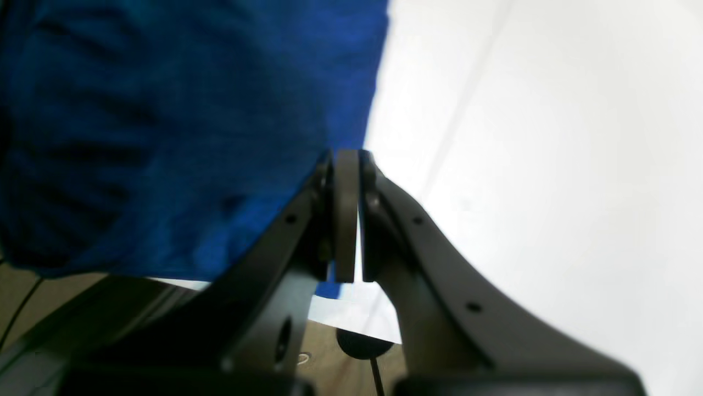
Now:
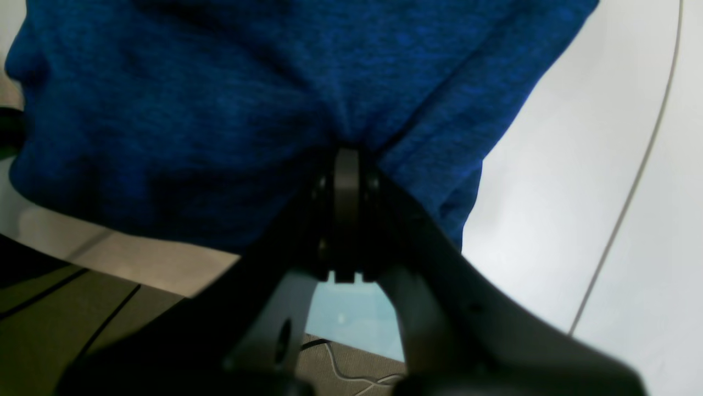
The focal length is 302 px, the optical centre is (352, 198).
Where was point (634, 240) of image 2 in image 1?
hidden
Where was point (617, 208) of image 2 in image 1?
hidden
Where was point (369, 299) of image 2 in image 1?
hidden
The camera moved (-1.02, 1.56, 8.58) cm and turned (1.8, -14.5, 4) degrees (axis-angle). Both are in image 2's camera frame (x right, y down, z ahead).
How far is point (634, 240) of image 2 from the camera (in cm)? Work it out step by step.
Same point in image 1: hidden, so can't triangulate
Depth by eye: about 12.0 cm
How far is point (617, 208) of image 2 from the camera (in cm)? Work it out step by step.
Same point in image 1: hidden, so can't triangulate
Depth by eye: about 11.8 cm
